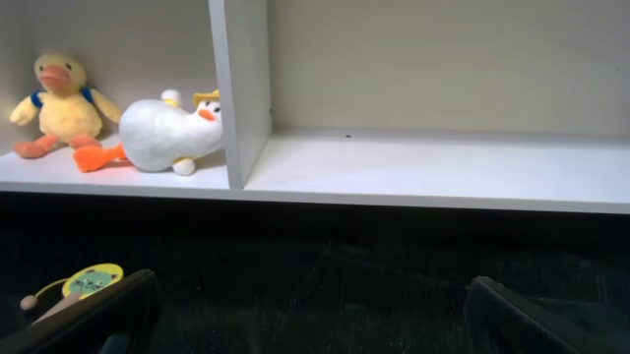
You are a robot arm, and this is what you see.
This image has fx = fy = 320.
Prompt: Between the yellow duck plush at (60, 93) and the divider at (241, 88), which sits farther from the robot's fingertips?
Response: The yellow duck plush

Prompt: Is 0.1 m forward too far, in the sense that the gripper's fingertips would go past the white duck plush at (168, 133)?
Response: No

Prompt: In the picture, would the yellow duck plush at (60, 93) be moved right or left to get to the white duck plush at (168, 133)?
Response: Right

